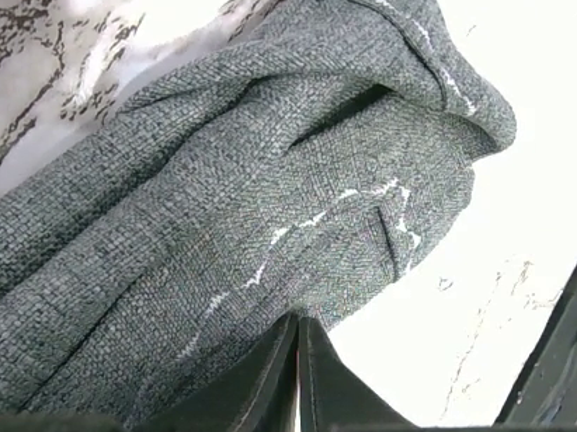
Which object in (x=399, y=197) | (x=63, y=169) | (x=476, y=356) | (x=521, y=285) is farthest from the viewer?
(x=521, y=285)

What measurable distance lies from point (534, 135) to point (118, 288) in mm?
216

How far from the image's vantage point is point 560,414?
14.68 inches

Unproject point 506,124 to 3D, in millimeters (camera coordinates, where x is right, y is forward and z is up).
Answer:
(62, 155, 26)

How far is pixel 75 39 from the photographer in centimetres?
10.7

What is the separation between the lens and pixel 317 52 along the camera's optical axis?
11.7 centimetres

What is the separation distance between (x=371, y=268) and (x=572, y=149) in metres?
0.197

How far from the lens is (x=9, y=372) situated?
0.093 m

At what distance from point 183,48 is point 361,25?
39 mm

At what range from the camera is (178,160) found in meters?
0.110

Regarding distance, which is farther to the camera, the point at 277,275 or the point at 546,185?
the point at 546,185

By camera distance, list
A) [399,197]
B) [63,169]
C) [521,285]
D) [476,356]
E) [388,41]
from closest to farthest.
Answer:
[63,169]
[388,41]
[399,197]
[476,356]
[521,285]

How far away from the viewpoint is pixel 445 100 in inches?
5.46

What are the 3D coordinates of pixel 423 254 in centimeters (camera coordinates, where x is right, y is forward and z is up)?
(4.0, 16.0, -1.1)

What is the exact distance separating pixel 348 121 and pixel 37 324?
80 millimetres

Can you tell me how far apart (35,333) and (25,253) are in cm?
1.4

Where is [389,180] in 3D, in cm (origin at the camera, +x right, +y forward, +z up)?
(2.6, 14.2, 0.9)

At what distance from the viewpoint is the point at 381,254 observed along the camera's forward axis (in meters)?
0.150

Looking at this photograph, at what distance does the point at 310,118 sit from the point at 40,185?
0.057m

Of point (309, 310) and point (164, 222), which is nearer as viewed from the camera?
point (164, 222)

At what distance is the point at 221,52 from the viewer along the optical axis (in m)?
0.115

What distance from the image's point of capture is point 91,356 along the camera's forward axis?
0.345ft
